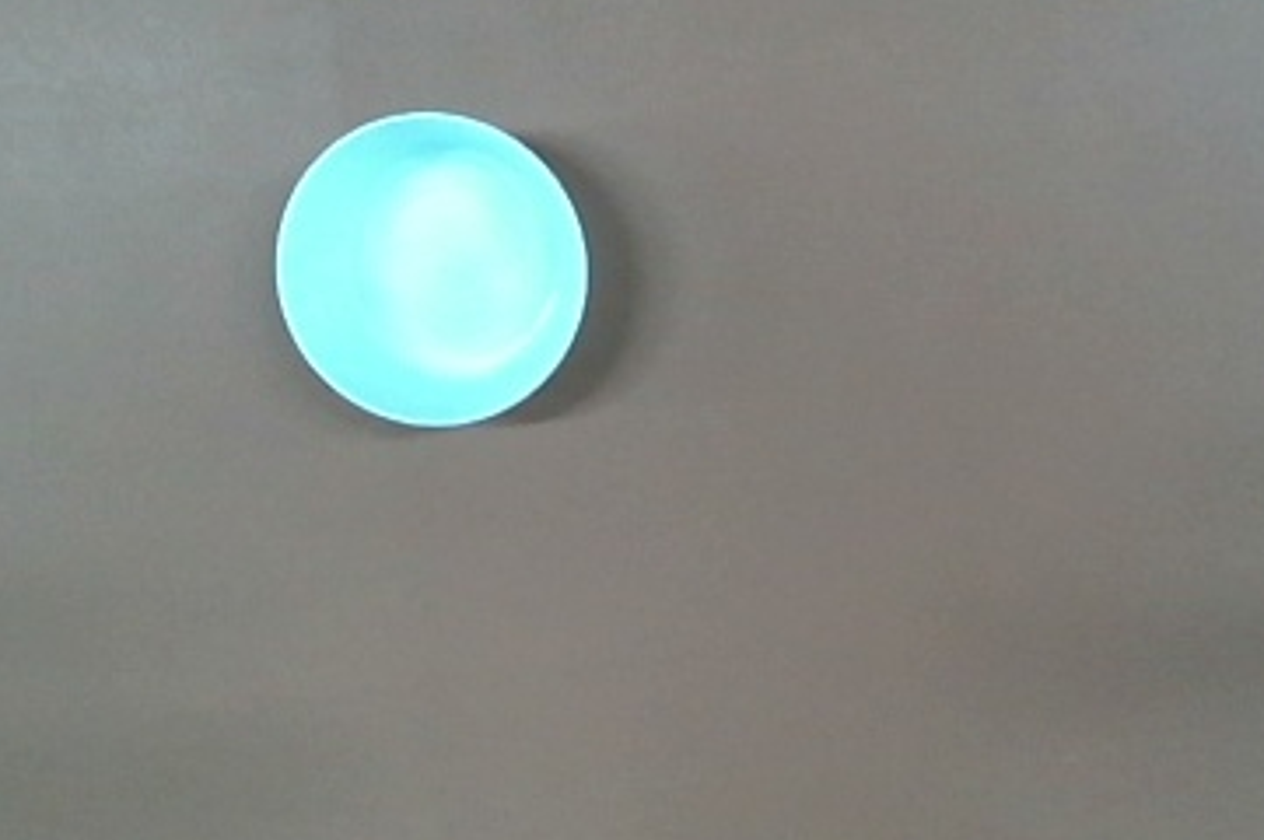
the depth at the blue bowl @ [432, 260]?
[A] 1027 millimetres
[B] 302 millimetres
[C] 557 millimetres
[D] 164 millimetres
[C]
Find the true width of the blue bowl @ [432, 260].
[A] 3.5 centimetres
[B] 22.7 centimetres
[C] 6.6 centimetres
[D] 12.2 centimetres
[D]
